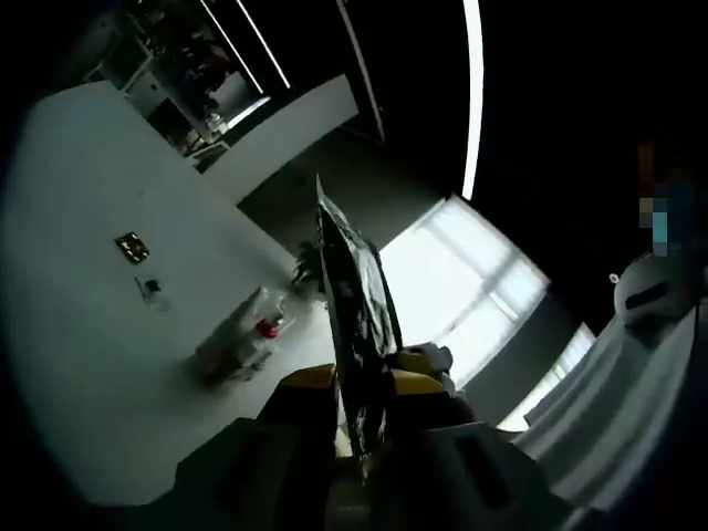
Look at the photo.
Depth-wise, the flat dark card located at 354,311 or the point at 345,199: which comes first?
In the depth comparison of the flat dark card located at 354,311 and the point at 345,199, the closer one is the flat dark card located at 354,311.
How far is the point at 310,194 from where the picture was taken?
From the viewpoint of this photo, the point at 310,194 is 3.25m away.
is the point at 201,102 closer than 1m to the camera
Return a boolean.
False
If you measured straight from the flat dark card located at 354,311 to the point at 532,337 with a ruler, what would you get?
Going straight from the flat dark card located at 354,311 to the point at 532,337 covers 2.79m.
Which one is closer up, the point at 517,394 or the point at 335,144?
Comparing the point at 517,394 and the point at 335,144, the smaller distance from the camera belongs to the point at 517,394.
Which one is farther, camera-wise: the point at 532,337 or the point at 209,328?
Comparing the point at 532,337 with the point at 209,328, the object at greater depth is the point at 532,337.
